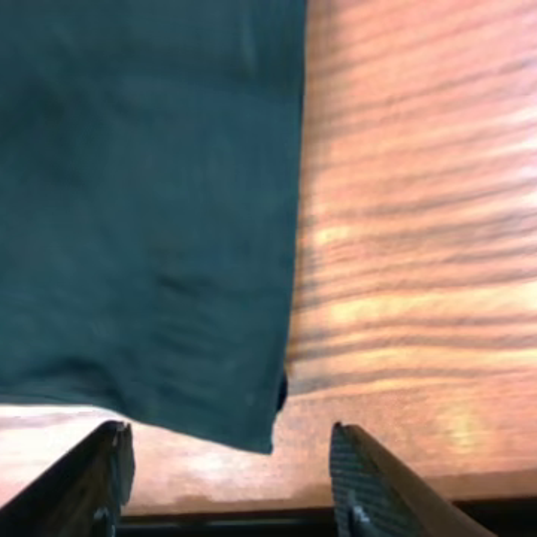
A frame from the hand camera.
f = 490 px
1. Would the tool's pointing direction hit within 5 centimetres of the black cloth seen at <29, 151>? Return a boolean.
false
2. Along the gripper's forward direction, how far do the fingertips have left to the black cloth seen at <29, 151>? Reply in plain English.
Depth-wise, along the approach, the black cloth seen at <29, 151> lies in front of the fingers by 8.5 centimetres.
